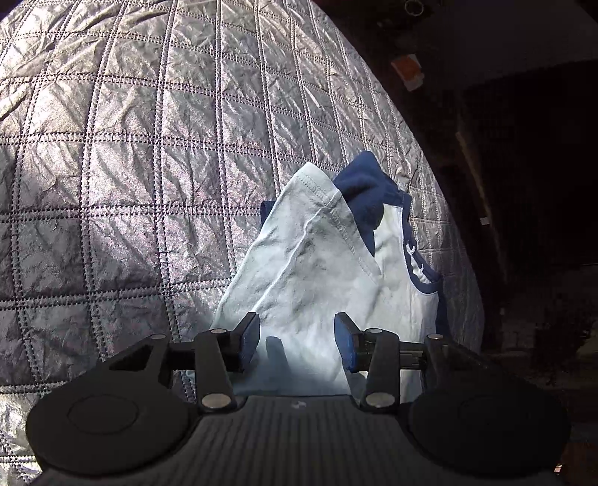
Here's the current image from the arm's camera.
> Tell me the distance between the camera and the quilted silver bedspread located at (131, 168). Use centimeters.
~15.2 centimetres.
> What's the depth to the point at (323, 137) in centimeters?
~27.8 centimetres.
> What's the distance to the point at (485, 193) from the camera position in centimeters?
~90.0 centimetres.
